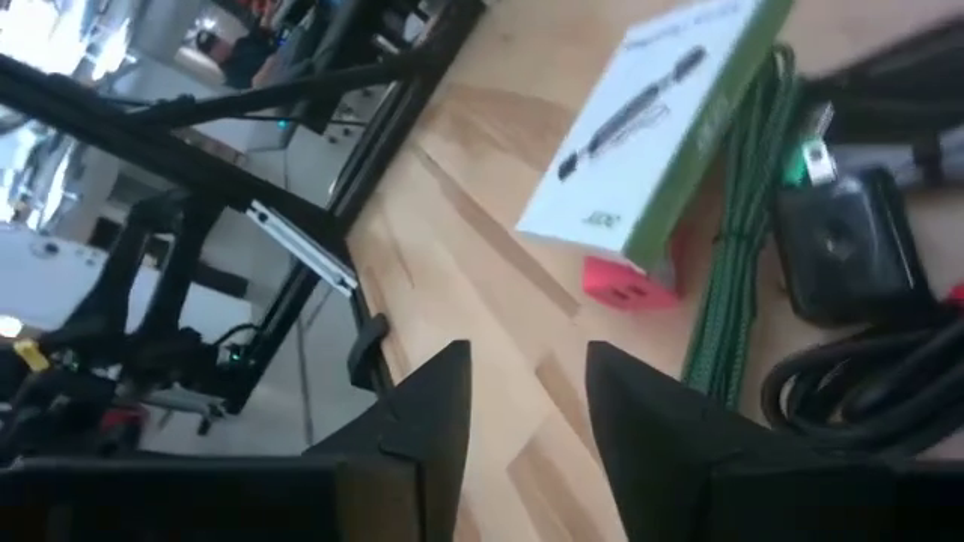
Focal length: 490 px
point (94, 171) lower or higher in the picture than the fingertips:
higher
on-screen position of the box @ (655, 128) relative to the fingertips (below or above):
above
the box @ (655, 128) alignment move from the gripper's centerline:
right: 0.06 m and up: 0.04 m
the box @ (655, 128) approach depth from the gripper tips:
0.10 m
